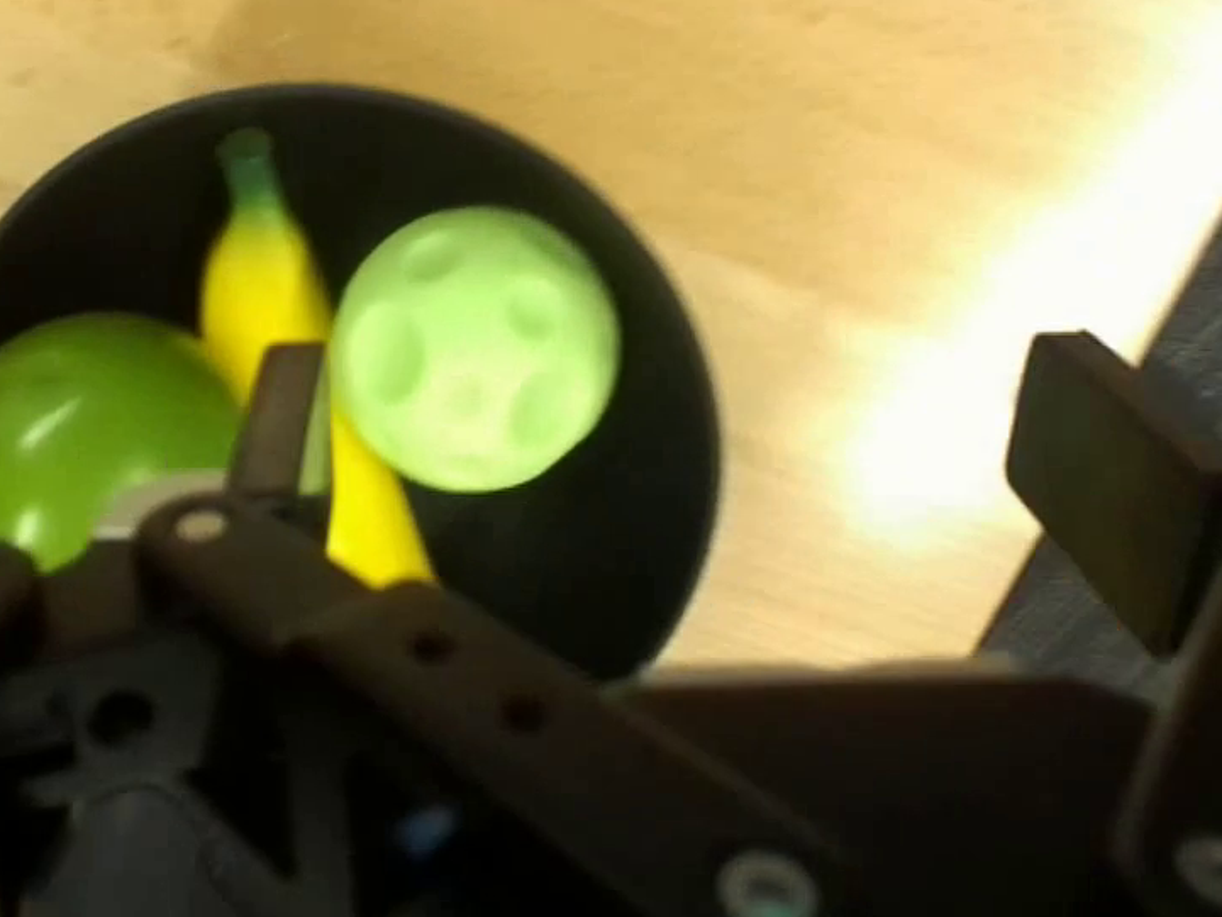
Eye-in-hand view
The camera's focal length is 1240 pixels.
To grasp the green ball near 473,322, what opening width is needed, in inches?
2.4 inches

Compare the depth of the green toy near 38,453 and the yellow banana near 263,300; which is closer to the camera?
The green toy

